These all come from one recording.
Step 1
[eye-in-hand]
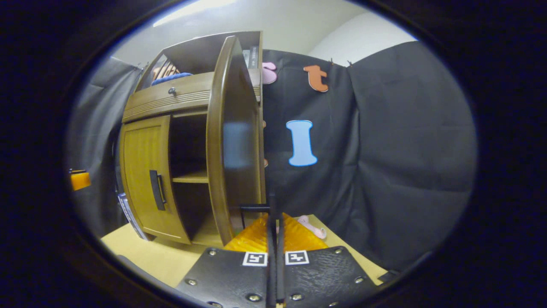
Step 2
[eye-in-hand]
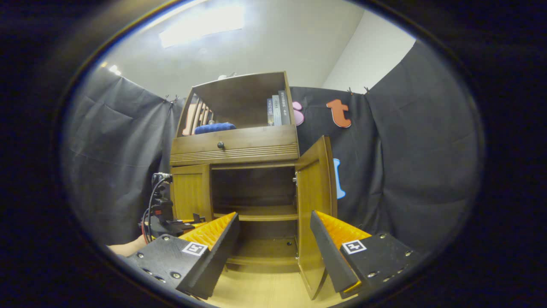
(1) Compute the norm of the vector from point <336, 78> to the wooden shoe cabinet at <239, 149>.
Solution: 2.435 meters
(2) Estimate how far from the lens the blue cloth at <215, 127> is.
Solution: 0.558 meters
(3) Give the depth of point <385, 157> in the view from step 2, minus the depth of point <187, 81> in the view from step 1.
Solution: 0.518 meters
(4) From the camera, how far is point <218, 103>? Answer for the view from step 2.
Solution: 0.931 meters
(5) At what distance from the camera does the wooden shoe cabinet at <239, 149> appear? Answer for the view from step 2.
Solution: 0.488 meters
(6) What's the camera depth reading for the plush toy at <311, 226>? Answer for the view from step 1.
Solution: 0.505 meters
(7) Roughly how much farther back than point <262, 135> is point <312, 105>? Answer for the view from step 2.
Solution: 0.541 meters
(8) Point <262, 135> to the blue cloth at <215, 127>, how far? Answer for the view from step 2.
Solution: 0.233 meters
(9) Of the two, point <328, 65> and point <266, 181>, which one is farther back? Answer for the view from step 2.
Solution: point <328, 65>
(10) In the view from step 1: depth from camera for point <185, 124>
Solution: 0.398 meters
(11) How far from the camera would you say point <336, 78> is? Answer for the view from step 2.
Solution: 1.891 meters
